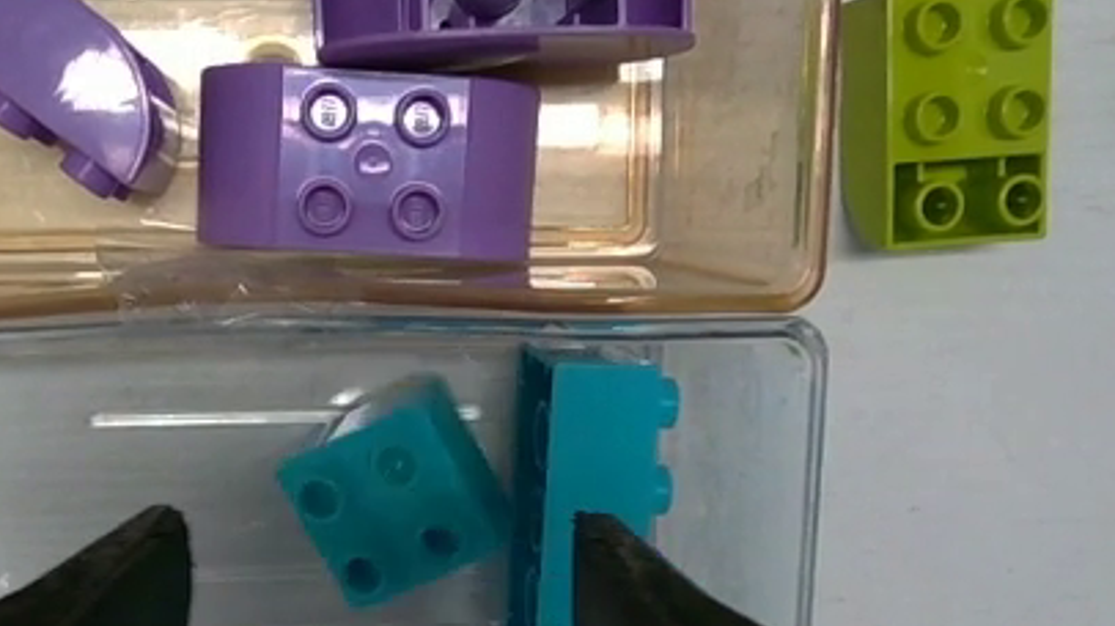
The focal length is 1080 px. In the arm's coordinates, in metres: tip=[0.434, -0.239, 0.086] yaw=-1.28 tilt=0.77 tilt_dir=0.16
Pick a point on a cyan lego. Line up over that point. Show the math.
Cyan lego: at (396, 498)
Where the gripper would land: (359, 478)
Gap right in the picture ≈ 0.006 m
Gap up in the picture ≈ -0.003 m
Picture right, in the arm's axes = (cos(yaw), sin(yaw)) = (cos(-1.28), sin(-1.28)) = (0.287, -0.958)
Picture up, in the arm's axes = (-sin(yaw), cos(yaw)) = (0.958, 0.287)
Move = gap right × picture right + gap up × picture up = 0.006 × (0.287, -0.958) + (-0.003) × (0.958, 0.287) = (-0.001, -0.007) m
New position = tip + move = (0.434, -0.239) + (-0.001, -0.007) = (0.433, -0.246) m
Distance to move = √((-0.001)² + (-0.007)²) = 0.007 m
Lined up to begin with (within 0.02 m)? 0.007 < 0.02, so yes
